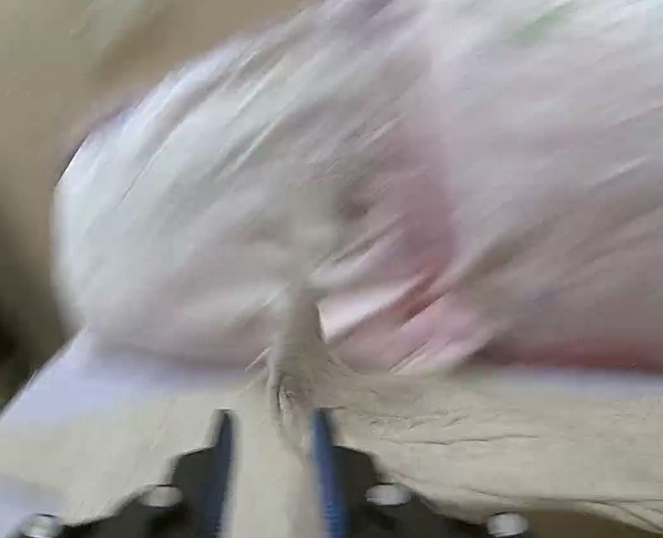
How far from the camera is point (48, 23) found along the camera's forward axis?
1.570 ft

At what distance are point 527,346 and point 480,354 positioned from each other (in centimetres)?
4.2

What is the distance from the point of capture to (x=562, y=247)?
0.245m

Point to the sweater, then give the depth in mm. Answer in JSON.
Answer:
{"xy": [502, 445], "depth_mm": 244}

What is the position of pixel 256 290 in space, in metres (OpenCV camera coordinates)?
(-0.069, 0.020, 0.363)

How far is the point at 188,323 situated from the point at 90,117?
0.441 m

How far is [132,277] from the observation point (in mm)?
411

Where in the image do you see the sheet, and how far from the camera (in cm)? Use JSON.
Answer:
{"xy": [70, 393], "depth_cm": 48.1}

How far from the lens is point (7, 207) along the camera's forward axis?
73.8cm

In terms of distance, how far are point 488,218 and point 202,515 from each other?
266 mm

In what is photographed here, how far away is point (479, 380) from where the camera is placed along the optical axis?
0.298 metres

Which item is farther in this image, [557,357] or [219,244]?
[219,244]

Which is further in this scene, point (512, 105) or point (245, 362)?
point (245, 362)

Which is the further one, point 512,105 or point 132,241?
point 132,241

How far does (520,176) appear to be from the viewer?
251mm

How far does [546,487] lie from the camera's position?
20.3 centimetres

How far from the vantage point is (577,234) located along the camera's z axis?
23.5cm

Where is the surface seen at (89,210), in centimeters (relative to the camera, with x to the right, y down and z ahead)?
(-31.4, -8.8, 45.1)

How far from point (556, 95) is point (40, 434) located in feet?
2.239
